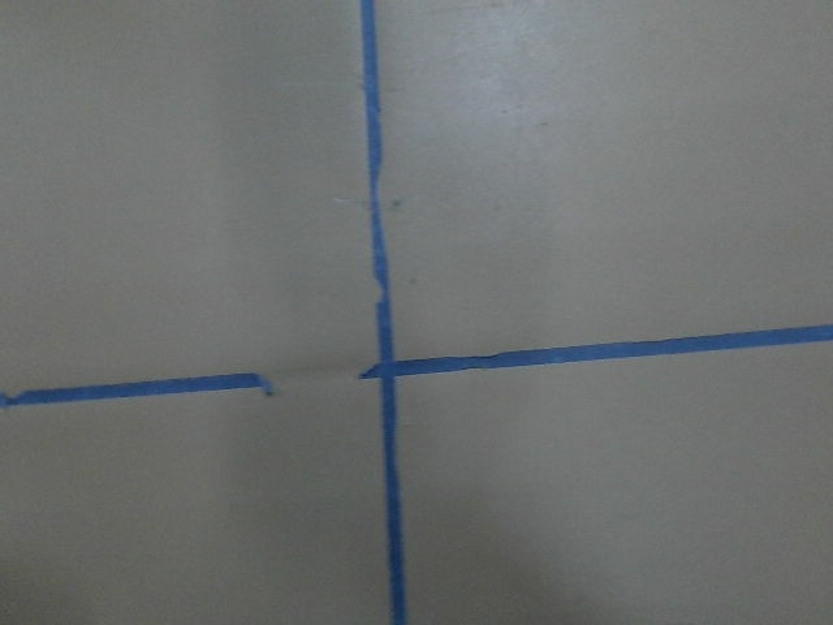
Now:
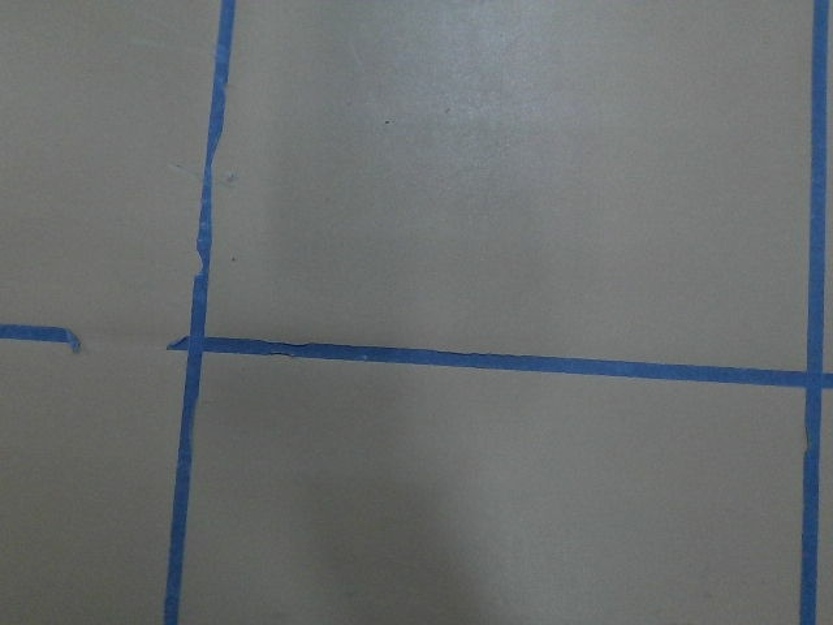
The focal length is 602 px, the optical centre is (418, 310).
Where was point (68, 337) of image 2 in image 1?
[260, 381]
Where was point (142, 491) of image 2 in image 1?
[356, 522]
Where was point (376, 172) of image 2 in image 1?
[540, 176]
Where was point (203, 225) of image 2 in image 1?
[377, 252]
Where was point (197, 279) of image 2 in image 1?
[379, 305]
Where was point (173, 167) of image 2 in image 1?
[338, 200]
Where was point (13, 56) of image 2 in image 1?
[165, 115]
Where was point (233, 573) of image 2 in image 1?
[459, 593]
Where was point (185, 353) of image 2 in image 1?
[378, 380]
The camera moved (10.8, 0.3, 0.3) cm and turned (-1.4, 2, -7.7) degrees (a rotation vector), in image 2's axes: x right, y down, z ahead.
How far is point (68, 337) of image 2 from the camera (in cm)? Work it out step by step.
Match in image 1: (260, 381)
Lens distortion: small
Without the rotation = (260, 381) rotated by (1.4, -2, 7.7) degrees = (231, 343)
Disparity in x = 231 - 68 = 163 px
Pixels from centre = 231 - 418 = -187 px
Depth = (focal length * move right - pixels from centre * move ahead) / disparity = (602 * 10.8 - (-187) * 0.3) / 163 = (6501.6 - (-56.1)) / 163 = 6557.7 / 163 = 40.2 cm
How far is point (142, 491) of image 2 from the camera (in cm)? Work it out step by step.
Match in image 1: (356, 522)
Lens distortion: small
Without the rotation = (356, 522) rotated by (1.4, -2, 7.7) degrees = (308, 495)
Disparity in x = 308 - 142 = 166 px
Pixels from centre = 308 - 418 = -110 px
Depth = (focal length * move right - pixels from centre * move ahead) / disparity = (602 * 10.8 - (-110) * 0.3) / 166 = (6501.6 - (-33)) / 166 = 6534.6 / 166 = 39.4 cm
